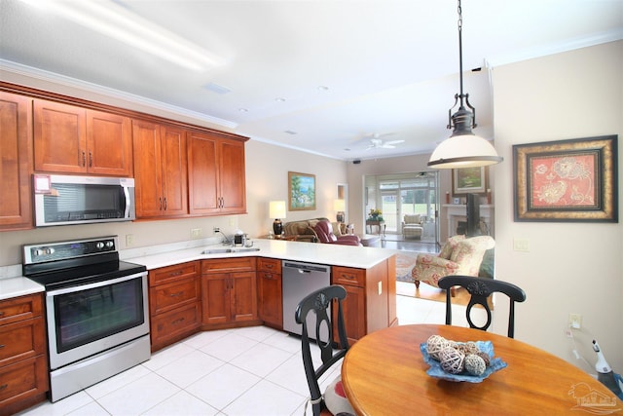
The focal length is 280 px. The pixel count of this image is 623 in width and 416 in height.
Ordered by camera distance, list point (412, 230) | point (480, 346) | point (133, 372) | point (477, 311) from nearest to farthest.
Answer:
point (480, 346) < point (133, 372) < point (477, 311) < point (412, 230)

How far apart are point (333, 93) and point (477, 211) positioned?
4908 mm

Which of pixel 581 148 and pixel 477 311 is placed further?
pixel 477 311

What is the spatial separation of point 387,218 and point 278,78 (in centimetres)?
736

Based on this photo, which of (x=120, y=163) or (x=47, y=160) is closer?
(x=47, y=160)

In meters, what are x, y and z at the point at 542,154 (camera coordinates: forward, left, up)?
(2.33, -1.96, 0.45)

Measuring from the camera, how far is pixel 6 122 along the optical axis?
6.74 ft

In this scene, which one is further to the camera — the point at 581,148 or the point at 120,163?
the point at 120,163

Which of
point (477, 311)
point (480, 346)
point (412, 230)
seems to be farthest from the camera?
point (412, 230)

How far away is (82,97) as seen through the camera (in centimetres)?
279

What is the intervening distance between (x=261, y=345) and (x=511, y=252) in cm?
258

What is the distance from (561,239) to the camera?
2.31 metres

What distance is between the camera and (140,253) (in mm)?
3100

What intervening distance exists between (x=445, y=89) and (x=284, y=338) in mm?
3438

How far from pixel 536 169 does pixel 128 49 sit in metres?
3.53

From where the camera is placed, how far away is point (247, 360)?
8.48ft

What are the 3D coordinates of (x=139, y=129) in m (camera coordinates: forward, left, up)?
(2.84, 1.77, 0.81)

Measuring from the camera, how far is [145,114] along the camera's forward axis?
2.86 meters

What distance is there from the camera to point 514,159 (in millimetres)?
2439

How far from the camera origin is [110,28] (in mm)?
1957

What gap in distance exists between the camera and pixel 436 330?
1561 millimetres

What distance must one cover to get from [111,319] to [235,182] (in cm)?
204

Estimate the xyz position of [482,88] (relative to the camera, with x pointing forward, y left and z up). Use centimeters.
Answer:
(331, -205, 144)
